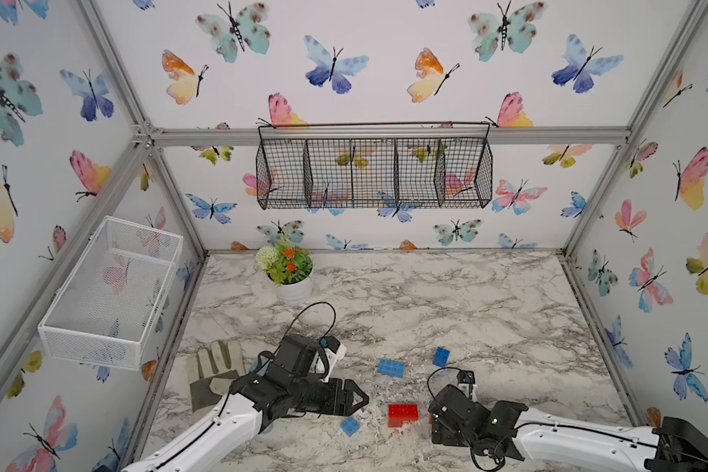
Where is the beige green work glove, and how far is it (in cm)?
(217, 367), 96.8 cm
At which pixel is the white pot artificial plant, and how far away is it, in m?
(290, 271), 0.991 m
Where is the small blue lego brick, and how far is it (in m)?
(351, 424), 0.871 m
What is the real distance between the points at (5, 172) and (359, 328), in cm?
76.4
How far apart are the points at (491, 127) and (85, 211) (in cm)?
90.0
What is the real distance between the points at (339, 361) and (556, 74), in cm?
79.1
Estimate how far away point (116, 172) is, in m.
0.848
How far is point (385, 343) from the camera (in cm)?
102.8
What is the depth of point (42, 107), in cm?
69.0
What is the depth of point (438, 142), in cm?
94.2
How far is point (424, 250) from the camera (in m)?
1.256
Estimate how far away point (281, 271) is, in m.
0.984
